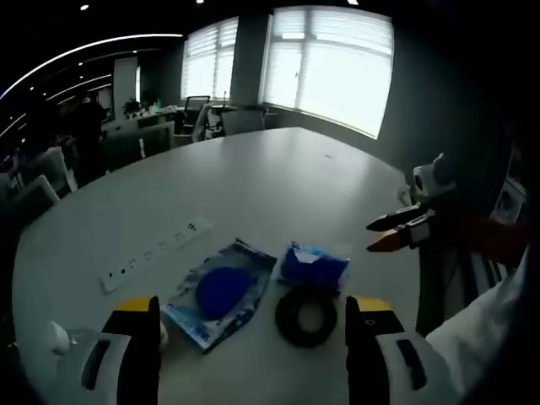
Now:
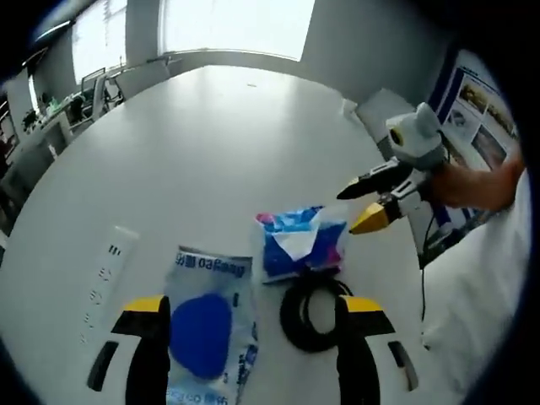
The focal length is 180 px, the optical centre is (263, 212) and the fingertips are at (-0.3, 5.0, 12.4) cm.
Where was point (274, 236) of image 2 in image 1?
[294, 250]
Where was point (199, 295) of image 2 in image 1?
[235, 267]
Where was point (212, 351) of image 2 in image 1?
[222, 302]
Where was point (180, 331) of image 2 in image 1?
[209, 281]
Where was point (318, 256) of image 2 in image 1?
[322, 276]
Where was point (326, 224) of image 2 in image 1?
[331, 258]
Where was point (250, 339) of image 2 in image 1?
[251, 307]
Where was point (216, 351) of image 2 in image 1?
[225, 303]
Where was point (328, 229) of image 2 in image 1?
[332, 261]
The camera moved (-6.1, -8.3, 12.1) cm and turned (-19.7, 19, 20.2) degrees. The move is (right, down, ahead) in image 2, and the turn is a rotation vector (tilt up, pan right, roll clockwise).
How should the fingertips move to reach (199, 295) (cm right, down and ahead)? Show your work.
Same point in image 1: (235, 267)
Lens distortion: too large to triangulate
Depth ≈ 20.7 cm
Right of the camera ≈ -8.4 cm
Down from the camera ≈ 11.0 cm
From the fingertips = (right, down, depth) - fingertips = (-8.4, 11.0, 20.7) - (-0.3, 5.0, 12.4) = (-8.1, 6.0, 8.3) cm
Between the fingers? no
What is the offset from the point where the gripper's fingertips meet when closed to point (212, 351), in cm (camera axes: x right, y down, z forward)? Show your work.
Same point in image 1: (222, 302)
Lens distortion: too large to triangulate
Depth ≈ 16.8 cm
Right of the camera ≈ -6.4 cm
Down from the camera ≈ 17.5 cm
From the fingertips = (right, down, depth) - fingertips = (-6.4, 17.5, 16.8) - (-0.3, 5.0, 12.4) = (-6.1, 12.5, 4.4) cm
Between the fingers? no
